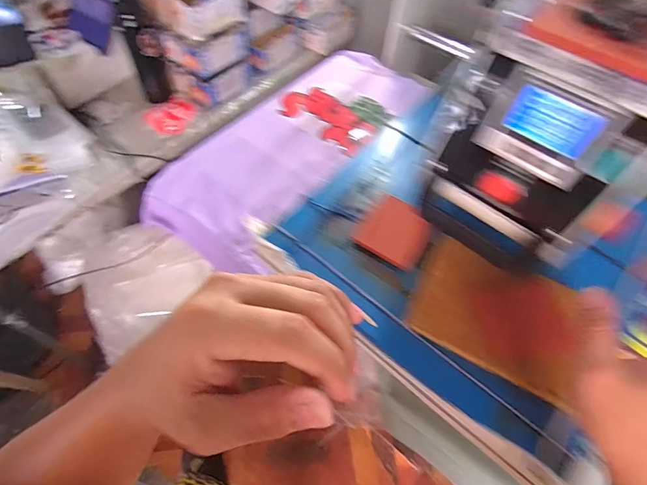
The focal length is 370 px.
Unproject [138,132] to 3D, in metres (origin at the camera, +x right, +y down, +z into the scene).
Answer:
(-0.497, -0.295, 0.960)

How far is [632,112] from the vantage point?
0.277 meters

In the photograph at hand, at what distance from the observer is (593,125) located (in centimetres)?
29.5

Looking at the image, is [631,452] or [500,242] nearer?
[631,452]

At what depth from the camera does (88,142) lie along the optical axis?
821mm

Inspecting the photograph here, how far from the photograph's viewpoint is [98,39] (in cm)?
102.5

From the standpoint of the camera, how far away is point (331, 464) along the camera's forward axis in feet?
4.176

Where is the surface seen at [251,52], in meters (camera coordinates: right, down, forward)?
(-0.209, -0.549, 1.044)

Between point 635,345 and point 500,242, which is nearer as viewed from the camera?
point 635,345

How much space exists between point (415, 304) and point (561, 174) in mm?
202

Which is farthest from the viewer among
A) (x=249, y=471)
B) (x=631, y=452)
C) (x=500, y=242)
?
(x=249, y=471)

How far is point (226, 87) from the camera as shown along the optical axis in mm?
1031

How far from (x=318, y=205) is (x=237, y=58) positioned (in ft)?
2.364

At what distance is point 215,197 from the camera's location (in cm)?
66.3

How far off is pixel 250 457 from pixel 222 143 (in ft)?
3.489

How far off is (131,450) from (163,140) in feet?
2.752

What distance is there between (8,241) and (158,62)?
0.574 m

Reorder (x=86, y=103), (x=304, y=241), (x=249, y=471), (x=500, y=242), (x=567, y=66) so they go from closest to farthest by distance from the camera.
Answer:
(x=567, y=66) < (x=500, y=242) < (x=304, y=241) < (x=86, y=103) < (x=249, y=471)

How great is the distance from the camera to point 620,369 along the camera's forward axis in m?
0.248

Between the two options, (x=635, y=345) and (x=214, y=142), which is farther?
(x=214, y=142)

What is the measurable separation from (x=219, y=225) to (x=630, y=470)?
578 millimetres

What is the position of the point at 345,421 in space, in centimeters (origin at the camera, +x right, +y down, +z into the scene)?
(7.8, 66.2, 138.3)

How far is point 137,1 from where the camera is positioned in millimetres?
854
